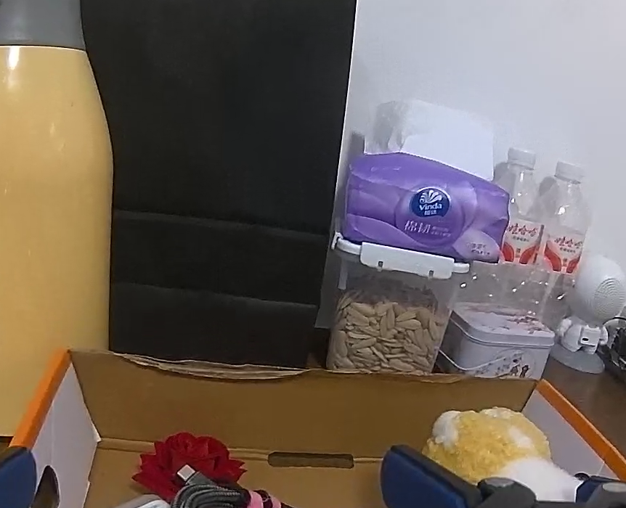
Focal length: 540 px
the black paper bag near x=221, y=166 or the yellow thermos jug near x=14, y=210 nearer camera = yellow thermos jug
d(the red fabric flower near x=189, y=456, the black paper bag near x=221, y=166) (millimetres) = 236
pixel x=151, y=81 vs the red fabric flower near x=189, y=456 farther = pixel x=151, y=81
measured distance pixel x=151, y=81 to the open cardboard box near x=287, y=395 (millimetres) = 263
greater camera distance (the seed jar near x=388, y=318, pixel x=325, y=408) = seed jar near x=388, y=318
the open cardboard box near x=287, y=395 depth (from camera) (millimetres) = 324
